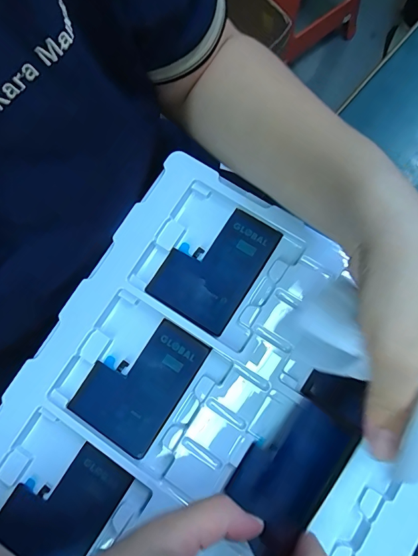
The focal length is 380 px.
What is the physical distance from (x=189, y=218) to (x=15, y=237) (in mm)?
123

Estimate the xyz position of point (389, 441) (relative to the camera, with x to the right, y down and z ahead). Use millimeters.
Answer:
(87, 78, 184)

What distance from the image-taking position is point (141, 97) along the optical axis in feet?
0.872

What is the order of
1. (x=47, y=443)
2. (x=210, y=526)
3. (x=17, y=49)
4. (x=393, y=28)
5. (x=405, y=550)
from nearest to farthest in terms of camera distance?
1. (x=17, y=49)
2. (x=210, y=526)
3. (x=405, y=550)
4. (x=47, y=443)
5. (x=393, y=28)

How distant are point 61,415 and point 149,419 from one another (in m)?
0.062

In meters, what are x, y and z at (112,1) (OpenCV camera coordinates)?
(-0.050, -0.143, 0.195)

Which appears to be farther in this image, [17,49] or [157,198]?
[157,198]

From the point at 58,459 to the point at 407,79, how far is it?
17.12 inches

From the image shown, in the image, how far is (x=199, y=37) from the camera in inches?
9.95

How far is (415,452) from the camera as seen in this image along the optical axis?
6.45 inches

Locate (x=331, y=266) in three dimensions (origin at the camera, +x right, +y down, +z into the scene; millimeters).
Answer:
(89, -9, 274)

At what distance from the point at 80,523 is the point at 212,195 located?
250mm

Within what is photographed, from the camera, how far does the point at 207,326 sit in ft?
0.917

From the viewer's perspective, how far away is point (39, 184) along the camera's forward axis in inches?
8.79

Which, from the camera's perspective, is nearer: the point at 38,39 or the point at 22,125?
the point at 38,39

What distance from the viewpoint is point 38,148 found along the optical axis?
21.1 cm

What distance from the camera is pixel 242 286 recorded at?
28.2 cm

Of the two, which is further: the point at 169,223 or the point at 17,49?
the point at 169,223

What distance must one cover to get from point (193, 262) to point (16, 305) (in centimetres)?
12.8

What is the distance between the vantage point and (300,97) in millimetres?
245

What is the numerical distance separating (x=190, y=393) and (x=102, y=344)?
0.074 meters

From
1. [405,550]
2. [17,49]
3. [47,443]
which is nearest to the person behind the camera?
[17,49]

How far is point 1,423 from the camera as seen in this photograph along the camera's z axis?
0.911ft
